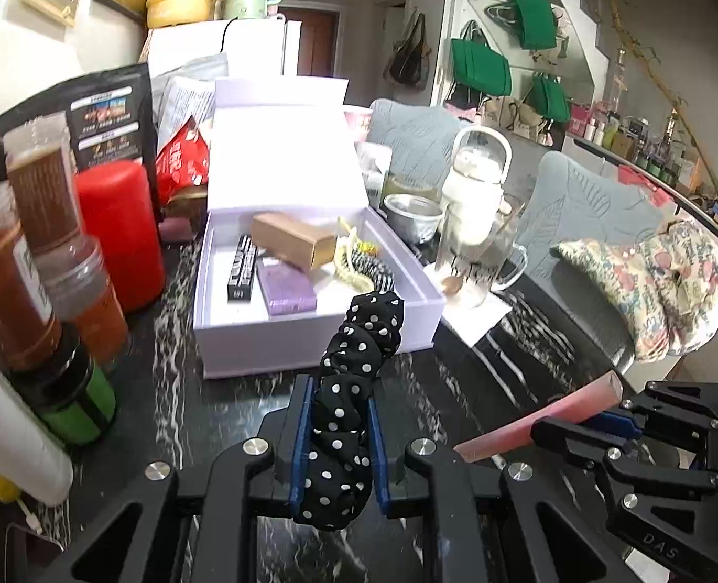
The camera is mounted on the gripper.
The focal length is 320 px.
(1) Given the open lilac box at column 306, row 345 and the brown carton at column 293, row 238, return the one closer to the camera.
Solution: The open lilac box is in front.
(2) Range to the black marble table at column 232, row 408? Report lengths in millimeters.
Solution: The black marble table at column 232, row 408 sits about 228 mm away.
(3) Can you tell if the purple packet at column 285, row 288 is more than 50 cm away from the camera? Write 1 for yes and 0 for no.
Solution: 0
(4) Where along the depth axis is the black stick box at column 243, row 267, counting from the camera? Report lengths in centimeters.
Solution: 34.3 cm or so.
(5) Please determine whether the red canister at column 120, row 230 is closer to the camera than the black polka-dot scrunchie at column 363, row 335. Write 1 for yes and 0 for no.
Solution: 0
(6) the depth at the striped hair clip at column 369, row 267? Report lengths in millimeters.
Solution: Its depth is about 370 mm.
